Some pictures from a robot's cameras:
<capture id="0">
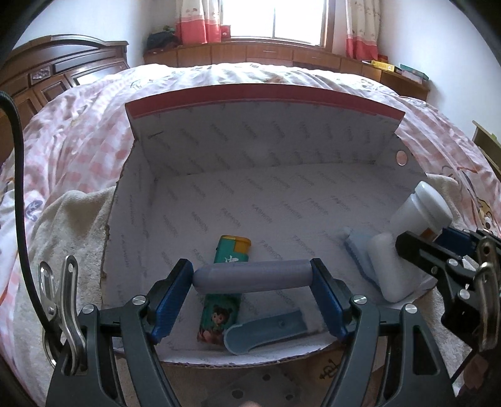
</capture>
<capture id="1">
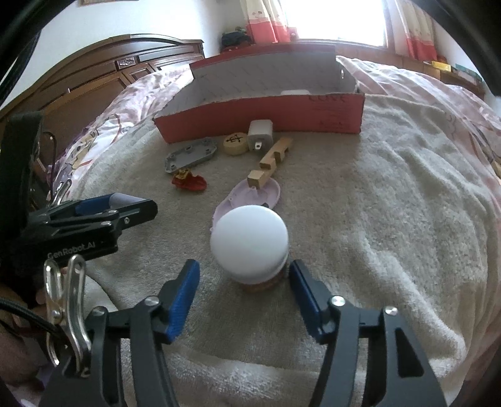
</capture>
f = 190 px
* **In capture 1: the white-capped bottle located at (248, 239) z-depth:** 96 mm
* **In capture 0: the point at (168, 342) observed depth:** 97 mm
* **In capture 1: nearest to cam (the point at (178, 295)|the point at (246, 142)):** the point at (178, 295)
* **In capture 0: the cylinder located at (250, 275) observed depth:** 99 mm
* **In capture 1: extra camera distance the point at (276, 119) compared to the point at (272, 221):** 101 mm
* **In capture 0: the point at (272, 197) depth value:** 176 mm
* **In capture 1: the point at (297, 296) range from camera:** 95 mm
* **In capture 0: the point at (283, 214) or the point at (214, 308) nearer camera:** the point at (214, 308)
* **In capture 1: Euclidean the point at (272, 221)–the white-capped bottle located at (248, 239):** 16 mm
